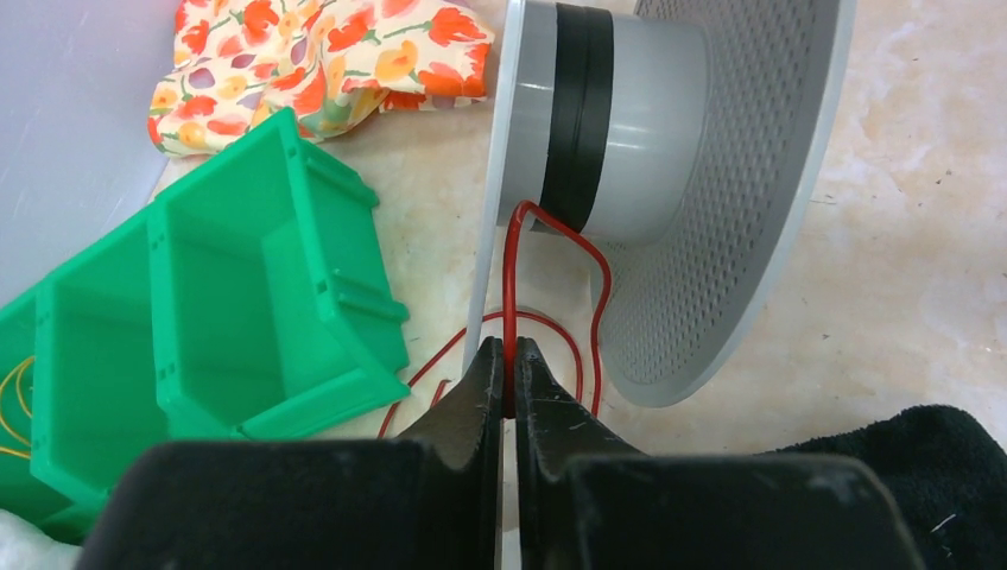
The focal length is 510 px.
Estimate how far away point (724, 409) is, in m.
0.245
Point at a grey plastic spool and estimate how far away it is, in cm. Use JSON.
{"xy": [728, 70], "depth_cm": 14.1}
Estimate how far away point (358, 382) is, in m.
0.282
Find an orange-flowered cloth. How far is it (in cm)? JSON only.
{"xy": [334, 58], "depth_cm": 33.1}
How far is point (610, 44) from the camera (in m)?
0.158
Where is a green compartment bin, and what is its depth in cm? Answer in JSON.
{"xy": [282, 347], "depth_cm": 36.2}
